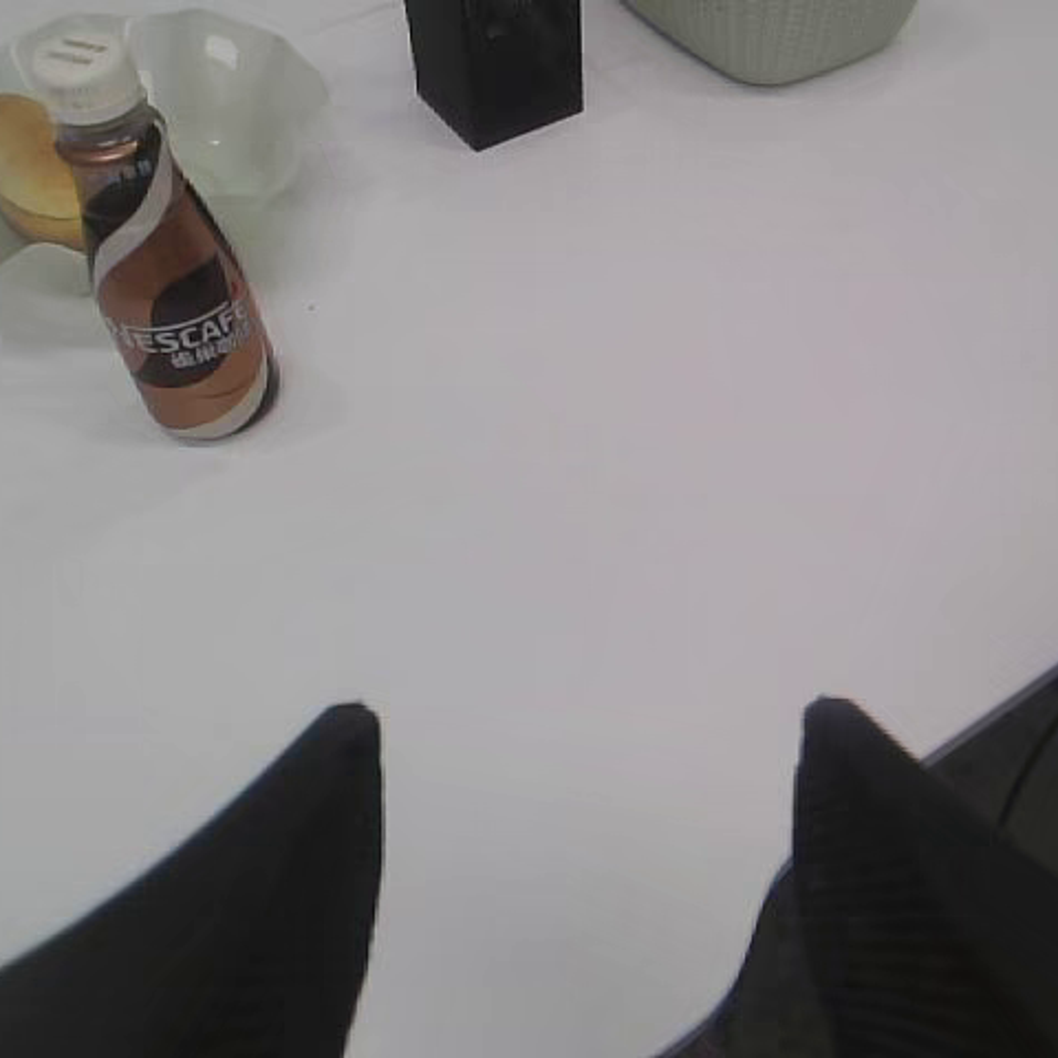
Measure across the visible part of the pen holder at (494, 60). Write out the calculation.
Actual size: about 9.2 cm
Edges: (417, 74), (580, 74)
Apparent size = 580 - 417 = 163 px
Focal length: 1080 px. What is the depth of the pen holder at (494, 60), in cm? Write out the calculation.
Distance = focal length * actual size / apparent size = 1080 * 9.2 / 163 = 61.0 cm
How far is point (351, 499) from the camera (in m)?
0.450
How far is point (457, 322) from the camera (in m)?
0.515
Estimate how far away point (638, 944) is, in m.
0.338
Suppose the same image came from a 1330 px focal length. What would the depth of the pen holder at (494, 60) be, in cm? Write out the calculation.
Distance = focal length * actual size / apparent size = 1330 * 9.2 / 163 = 75.1 cm
